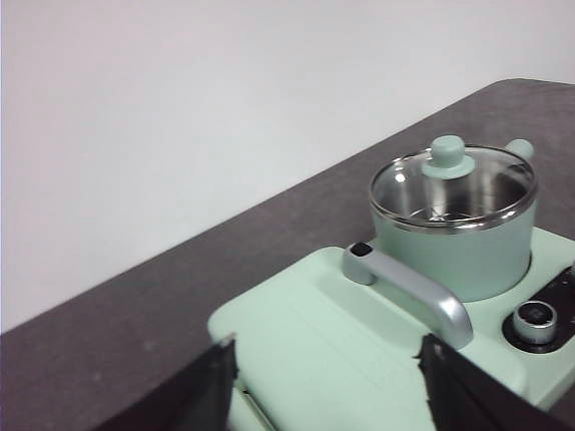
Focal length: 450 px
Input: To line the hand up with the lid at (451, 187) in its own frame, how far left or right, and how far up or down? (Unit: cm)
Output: The sideways and vertical offset from the gripper's axis to the lid at (451, 187) is 11.8 cm to the right and 3.5 cm down.
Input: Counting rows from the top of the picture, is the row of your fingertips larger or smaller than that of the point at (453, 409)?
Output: The row number is smaller for the fingertips.
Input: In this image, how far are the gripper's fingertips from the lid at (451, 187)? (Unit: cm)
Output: The fingertips are 34.7 cm from the lid at (451, 187).
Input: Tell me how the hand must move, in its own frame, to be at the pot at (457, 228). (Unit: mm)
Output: The hand-frame displacement from the fingertips to the pot at (457, 228) is 109 mm to the right, 54 mm down and 262 mm forward.
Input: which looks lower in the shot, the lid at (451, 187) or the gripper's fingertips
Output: The gripper's fingertips are lower in the shot.
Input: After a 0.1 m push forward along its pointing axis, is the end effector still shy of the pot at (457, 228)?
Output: Yep.
